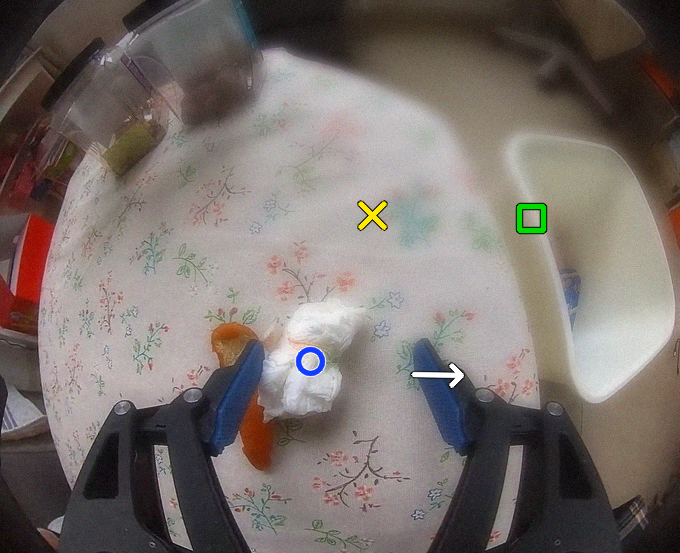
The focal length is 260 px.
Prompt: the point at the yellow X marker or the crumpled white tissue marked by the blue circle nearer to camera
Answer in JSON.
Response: {"result": "crumpled white tissue marked by the blue circle"}

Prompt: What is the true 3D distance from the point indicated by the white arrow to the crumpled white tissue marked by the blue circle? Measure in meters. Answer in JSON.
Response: {"result_m": 0.062}

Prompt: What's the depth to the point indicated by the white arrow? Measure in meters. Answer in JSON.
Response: {"result_m": 0.086}

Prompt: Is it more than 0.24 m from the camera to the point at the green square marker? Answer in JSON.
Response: {"result": false}

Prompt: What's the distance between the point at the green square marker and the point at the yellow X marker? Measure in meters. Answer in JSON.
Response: {"result_m": 0.112}

